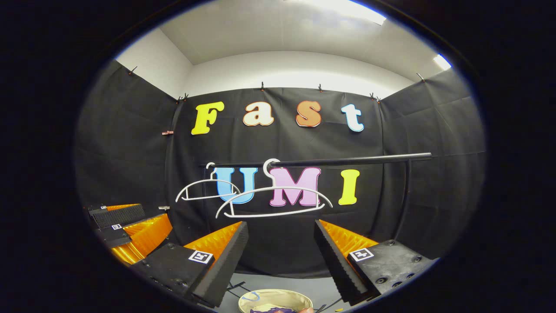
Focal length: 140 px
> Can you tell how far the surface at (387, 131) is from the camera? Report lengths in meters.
It's 0.956 m away.
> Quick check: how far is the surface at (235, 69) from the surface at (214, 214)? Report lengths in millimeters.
Approximately 1715 mm.
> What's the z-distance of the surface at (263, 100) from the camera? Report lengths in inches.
Roughly 40.0 in.
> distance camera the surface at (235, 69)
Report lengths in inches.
Around 49.6 in.
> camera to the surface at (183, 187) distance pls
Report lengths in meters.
I'd estimate 0.882 m.
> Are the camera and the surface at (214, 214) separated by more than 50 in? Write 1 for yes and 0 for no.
0
